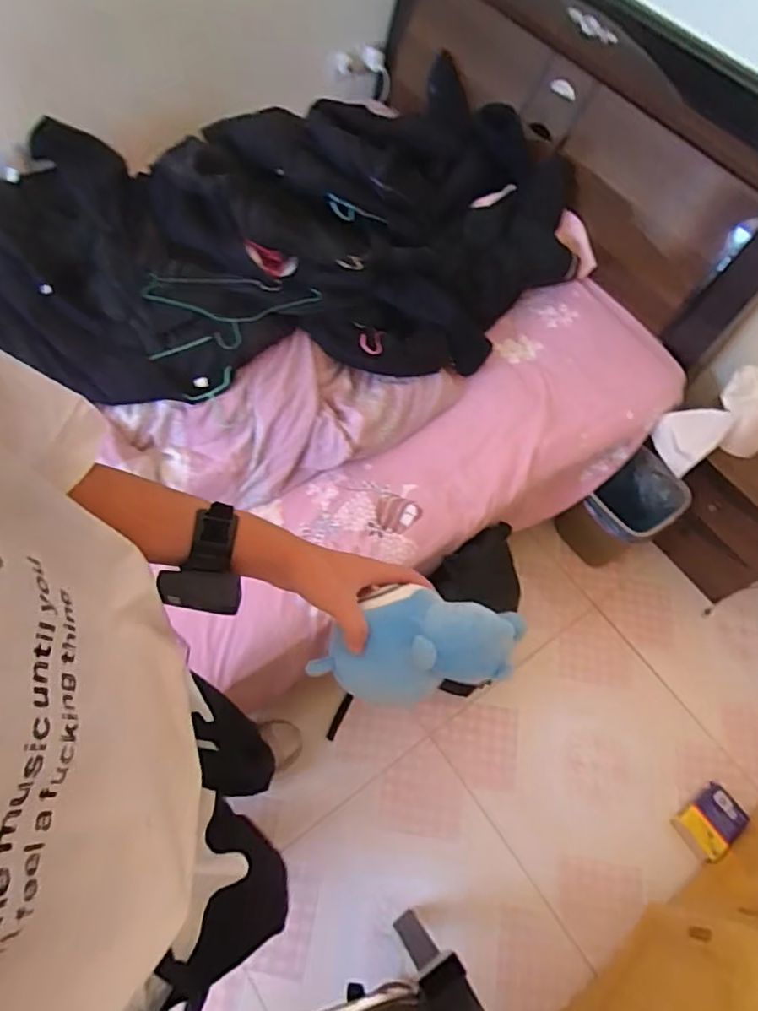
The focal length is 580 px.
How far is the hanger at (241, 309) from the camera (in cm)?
122.0
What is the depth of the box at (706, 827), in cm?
135.0
